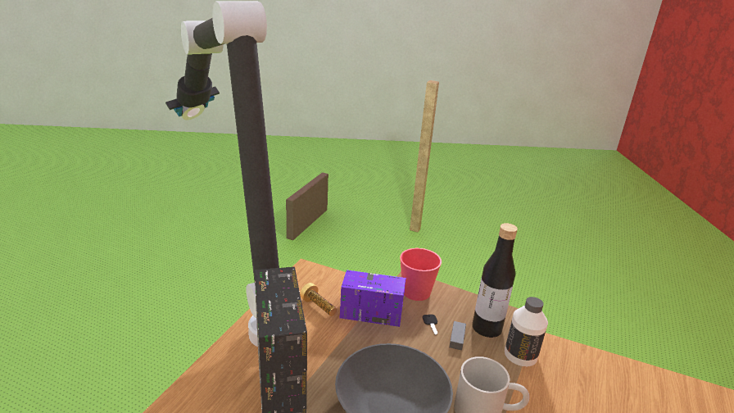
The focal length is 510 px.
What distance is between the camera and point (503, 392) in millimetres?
784

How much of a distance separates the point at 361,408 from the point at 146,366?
1463mm

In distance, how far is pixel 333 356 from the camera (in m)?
0.931

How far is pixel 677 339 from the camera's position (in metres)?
2.319

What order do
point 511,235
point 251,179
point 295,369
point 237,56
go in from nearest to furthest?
point 295,369 < point 237,56 < point 251,179 < point 511,235

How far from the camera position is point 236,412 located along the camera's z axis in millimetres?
811

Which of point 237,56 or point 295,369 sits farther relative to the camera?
point 237,56

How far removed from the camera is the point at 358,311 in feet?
3.316

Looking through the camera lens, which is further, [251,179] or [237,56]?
[251,179]

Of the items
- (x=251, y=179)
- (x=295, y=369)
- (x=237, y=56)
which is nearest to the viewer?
(x=295, y=369)

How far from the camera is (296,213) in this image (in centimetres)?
282.3

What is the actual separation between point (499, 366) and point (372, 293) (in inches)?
10.73

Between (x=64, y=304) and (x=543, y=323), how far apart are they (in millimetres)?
2156

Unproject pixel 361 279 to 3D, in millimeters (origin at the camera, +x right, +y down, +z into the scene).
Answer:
(-11, 144, 1016)

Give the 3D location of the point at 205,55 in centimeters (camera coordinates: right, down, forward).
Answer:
(-32.0, -29.9, 101.6)

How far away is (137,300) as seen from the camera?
232.8cm

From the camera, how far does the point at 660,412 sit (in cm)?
86.4

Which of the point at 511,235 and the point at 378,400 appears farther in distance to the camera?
the point at 511,235

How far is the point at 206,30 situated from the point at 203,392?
0.605m

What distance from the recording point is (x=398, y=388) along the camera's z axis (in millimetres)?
870

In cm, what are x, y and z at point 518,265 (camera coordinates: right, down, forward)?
(82.5, 31.8, 278.5)

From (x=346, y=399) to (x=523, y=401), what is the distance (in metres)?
0.280

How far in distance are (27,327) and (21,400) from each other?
16.41 inches
